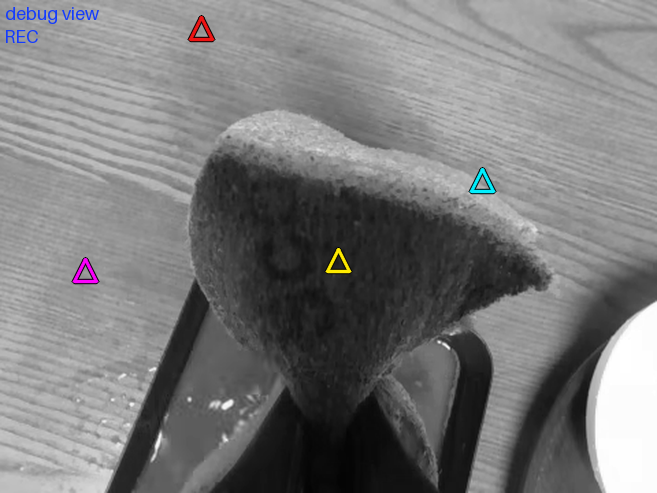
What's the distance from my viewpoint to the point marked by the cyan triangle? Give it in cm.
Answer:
35.6
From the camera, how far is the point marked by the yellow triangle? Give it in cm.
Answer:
7.7
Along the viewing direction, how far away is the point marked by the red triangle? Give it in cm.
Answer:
36.7
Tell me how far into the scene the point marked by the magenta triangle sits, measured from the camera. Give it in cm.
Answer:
29.7
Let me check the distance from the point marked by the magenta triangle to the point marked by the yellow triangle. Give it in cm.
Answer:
27.6
